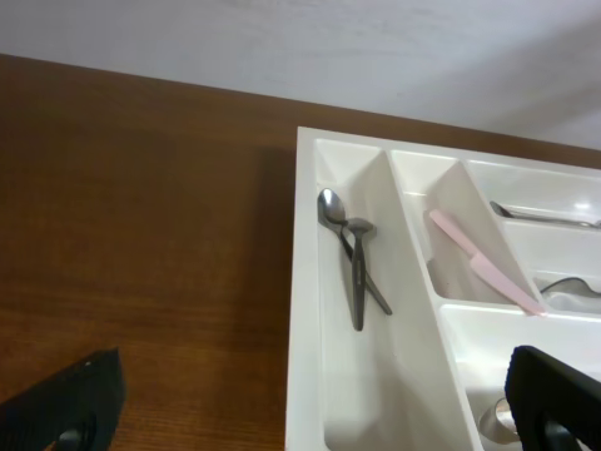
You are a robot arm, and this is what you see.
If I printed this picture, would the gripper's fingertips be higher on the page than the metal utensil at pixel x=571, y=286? No.
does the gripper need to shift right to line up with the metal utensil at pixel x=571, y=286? Yes.
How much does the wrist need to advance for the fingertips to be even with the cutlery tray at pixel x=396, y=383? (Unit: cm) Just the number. 12.6
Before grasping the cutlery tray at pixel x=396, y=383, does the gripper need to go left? No.
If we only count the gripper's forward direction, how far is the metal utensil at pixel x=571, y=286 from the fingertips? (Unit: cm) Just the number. 21.8
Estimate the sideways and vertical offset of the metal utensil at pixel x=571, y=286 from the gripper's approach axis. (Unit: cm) right: 21.7 and down: 12.6
